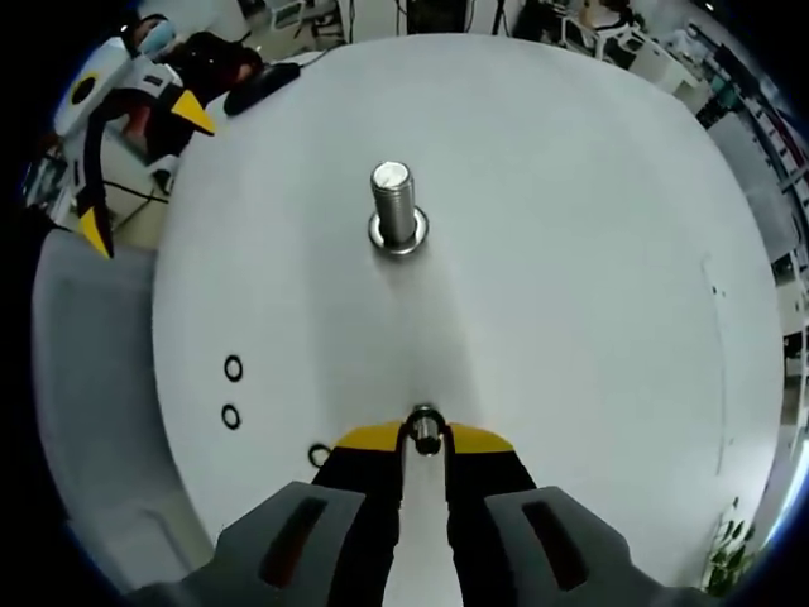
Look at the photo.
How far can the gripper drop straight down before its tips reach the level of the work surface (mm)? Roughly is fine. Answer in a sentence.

The tips are 22 mm up.

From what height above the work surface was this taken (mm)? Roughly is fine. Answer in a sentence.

It's 158 mm up.

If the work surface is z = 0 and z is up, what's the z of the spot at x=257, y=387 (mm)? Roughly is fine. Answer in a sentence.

It's 0 mm up.

